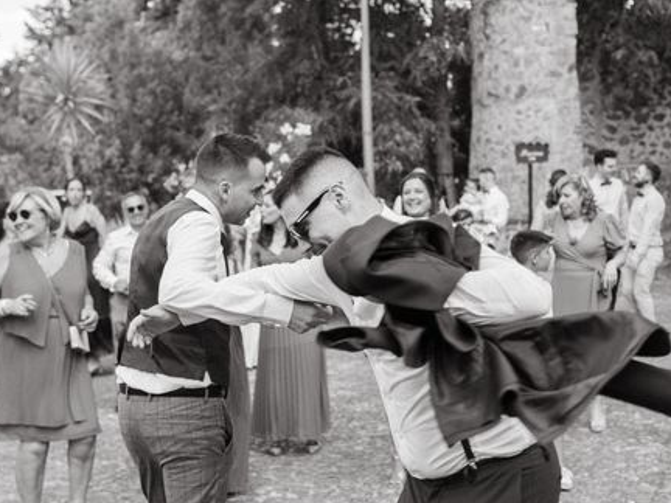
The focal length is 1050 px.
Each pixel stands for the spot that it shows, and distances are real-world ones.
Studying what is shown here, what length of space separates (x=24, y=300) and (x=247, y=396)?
1165 millimetres

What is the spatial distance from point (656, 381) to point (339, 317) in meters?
0.76

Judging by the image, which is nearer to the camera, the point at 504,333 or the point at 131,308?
the point at 504,333

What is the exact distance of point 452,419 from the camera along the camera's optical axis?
223cm

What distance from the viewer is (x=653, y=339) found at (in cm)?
227

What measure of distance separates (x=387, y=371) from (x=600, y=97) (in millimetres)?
17953

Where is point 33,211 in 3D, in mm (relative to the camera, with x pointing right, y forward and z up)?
(-1485, 5187, 194)

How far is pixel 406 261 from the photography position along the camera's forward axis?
2.18 metres

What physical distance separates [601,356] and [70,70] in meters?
24.5

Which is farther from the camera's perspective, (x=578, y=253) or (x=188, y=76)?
(x=188, y=76)

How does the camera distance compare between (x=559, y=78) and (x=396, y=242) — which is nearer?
(x=396, y=242)

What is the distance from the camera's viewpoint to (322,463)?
672 cm

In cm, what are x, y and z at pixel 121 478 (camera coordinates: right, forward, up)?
(-133, 654, -142)

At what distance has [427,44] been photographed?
17608 mm

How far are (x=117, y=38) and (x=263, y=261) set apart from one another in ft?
63.7

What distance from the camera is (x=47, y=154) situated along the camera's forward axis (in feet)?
82.4

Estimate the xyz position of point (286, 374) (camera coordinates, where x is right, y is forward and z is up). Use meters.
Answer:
(-0.33, 7.00, -0.83)

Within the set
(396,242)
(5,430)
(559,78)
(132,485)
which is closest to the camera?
(396,242)

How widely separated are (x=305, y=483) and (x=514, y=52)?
11860 mm

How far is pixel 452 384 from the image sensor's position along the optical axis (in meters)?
2.24

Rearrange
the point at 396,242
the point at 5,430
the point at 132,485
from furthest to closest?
the point at 132,485 > the point at 5,430 > the point at 396,242

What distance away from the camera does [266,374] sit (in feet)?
23.2

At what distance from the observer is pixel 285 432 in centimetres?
696
